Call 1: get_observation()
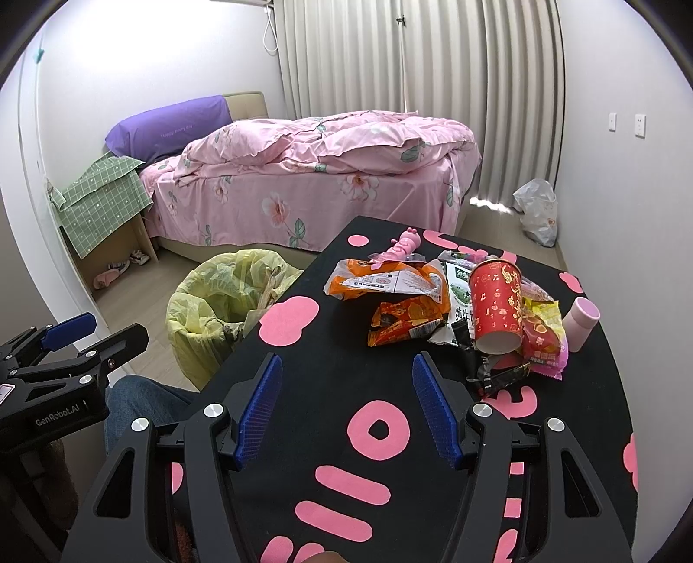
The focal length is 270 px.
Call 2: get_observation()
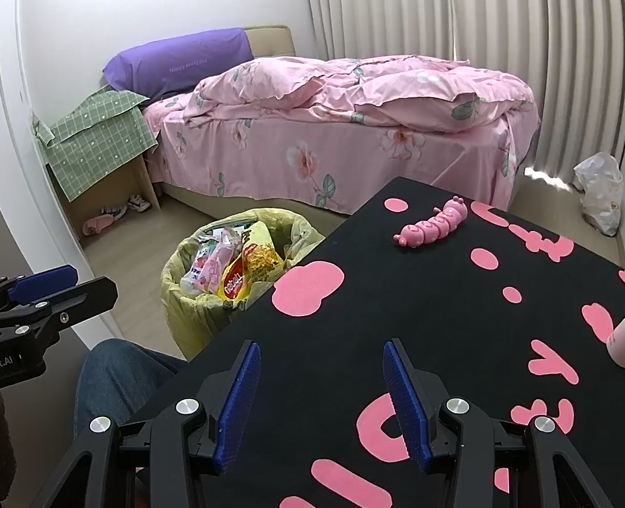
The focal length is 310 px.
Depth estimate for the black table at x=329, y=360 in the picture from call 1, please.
27.9 centimeters
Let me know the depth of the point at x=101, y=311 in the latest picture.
13.5 centimeters
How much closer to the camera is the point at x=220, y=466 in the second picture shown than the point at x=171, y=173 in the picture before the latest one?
109.7 centimeters
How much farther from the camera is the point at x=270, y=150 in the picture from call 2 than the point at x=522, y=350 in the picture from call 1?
66.8 centimeters
